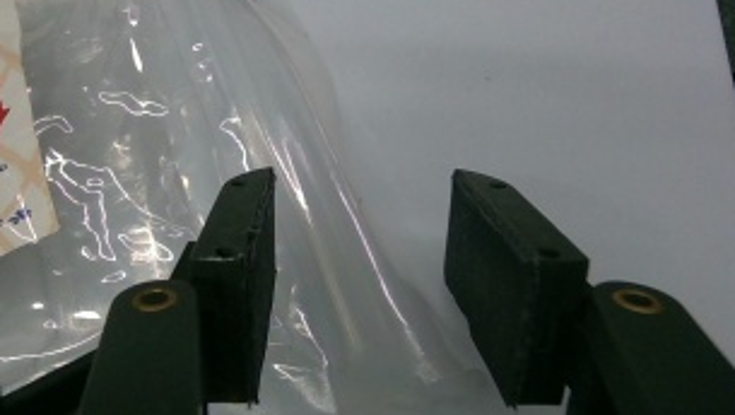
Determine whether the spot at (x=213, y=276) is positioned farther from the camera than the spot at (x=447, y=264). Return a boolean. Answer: False
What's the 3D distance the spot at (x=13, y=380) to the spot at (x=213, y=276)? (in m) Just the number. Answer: 0.068
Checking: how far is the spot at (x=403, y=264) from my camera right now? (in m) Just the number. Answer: 0.123
